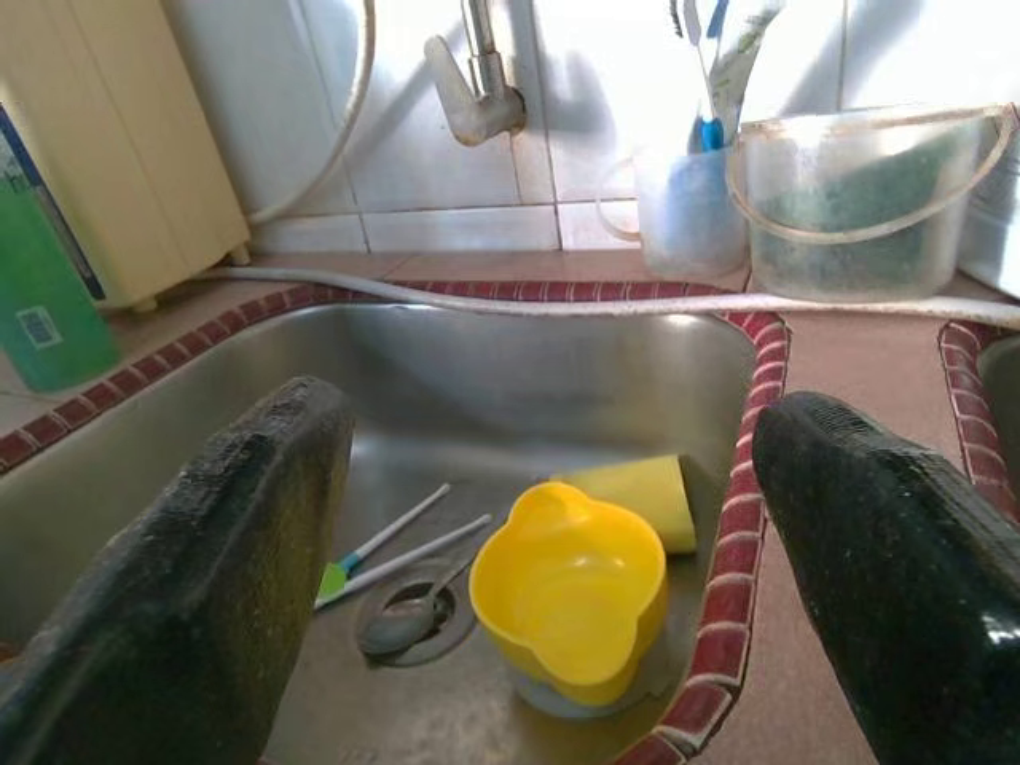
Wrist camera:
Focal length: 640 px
Quick check: width of the yellow bowl? 10.8 cm
What's the distance from my viewpoint to the yellow sponge? 43.2 cm
How far back from the lens is the spoon? 41.6 cm
what is distance of the yellow bowl to the camera 37.5 cm
